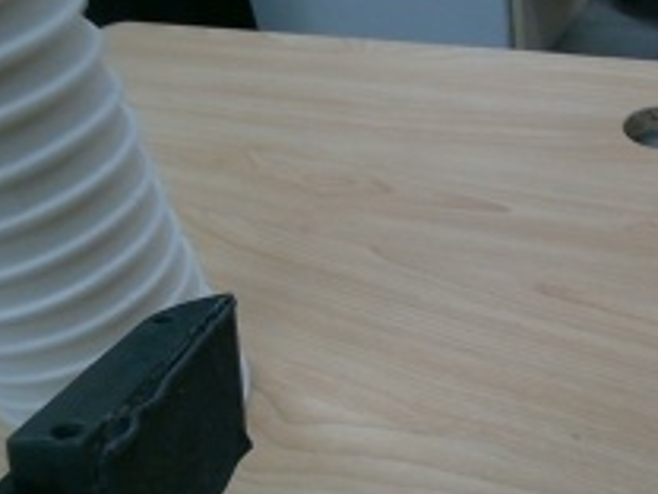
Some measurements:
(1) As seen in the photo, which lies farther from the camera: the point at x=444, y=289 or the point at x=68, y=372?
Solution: The point at x=444, y=289
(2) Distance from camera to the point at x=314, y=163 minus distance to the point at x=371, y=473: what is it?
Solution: 7.3 inches
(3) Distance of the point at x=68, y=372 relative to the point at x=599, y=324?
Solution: 8.0 inches
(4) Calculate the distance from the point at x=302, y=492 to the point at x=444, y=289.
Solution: 4.5 inches
